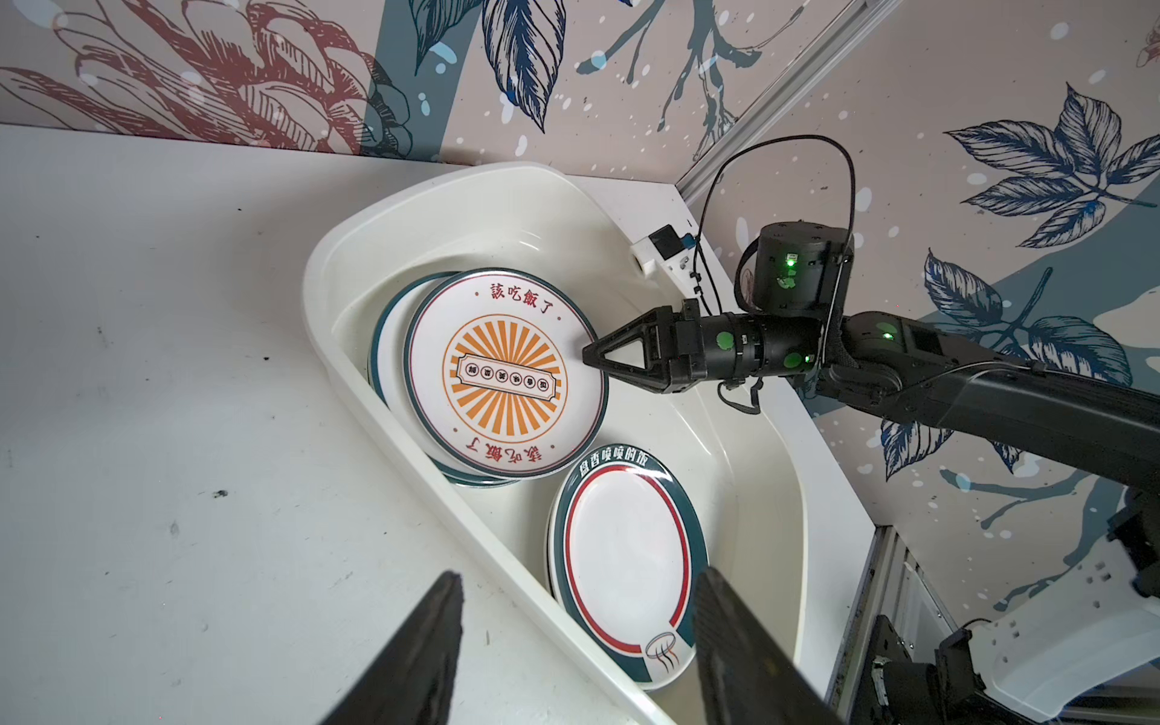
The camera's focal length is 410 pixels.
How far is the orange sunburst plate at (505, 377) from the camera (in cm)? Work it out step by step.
True size ≈ 18.2 cm
Opposite edges: (477, 270), (532, 476)
Apparent size = sqrt((532 - 477)^2 + (476 - 270)^2) = 213 px
Depth = focal length * true size / apparent size = 410 * 18.2 / 213 = 35.0 cm
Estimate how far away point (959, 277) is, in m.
0.608
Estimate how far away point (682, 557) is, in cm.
40.4
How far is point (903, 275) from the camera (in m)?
0.653
